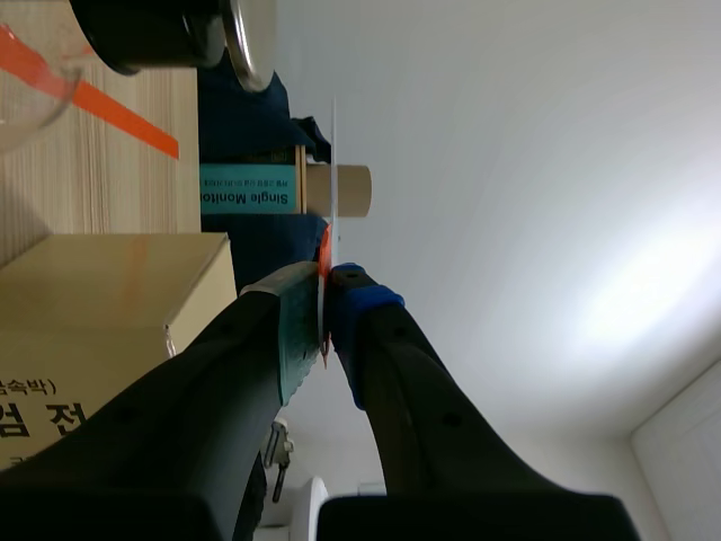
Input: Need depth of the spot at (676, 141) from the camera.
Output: It's about 109.5cm away.
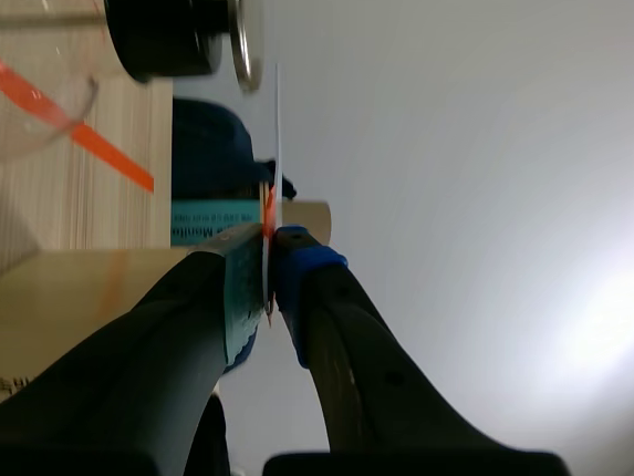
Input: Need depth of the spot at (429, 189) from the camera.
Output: It's about 115.1cm away.
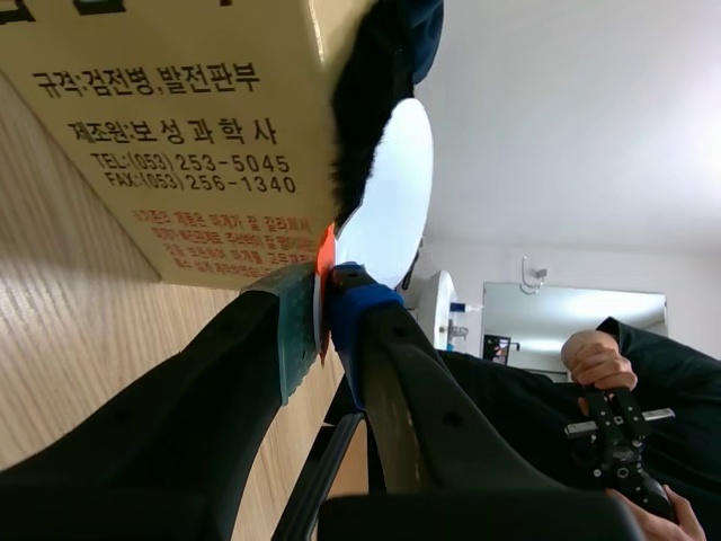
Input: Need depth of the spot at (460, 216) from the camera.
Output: It's about 223.5cm away.
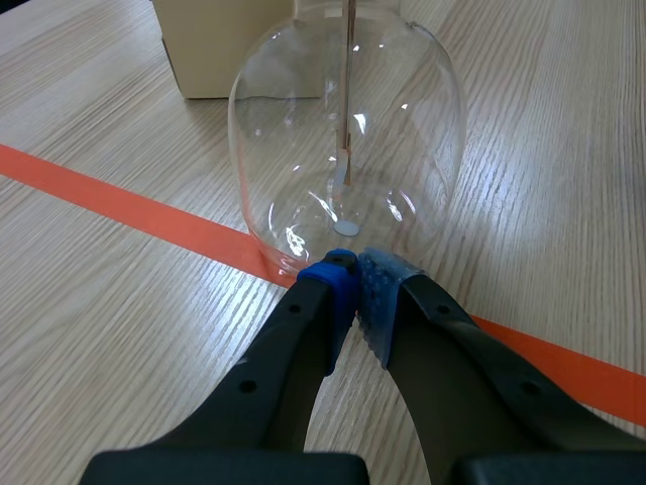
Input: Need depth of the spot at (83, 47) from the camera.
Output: It's about 31.4cm away.
